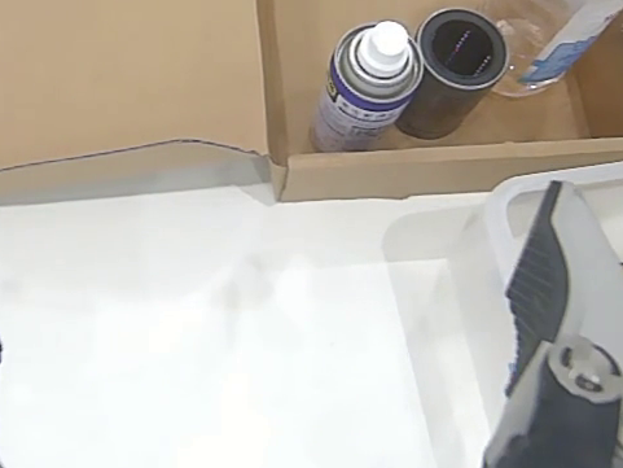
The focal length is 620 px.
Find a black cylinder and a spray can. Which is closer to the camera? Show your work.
Black cylinder: pixel (464, 51), depth ≈ 34.0 cm
Spray can: pixel (377, 60), depth ≈ 28.9 cm
Compare the depths: 28.9 < 34.0
Answer: spray can
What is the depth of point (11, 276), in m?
0.357
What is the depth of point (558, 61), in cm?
35.1
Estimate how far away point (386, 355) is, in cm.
34.4
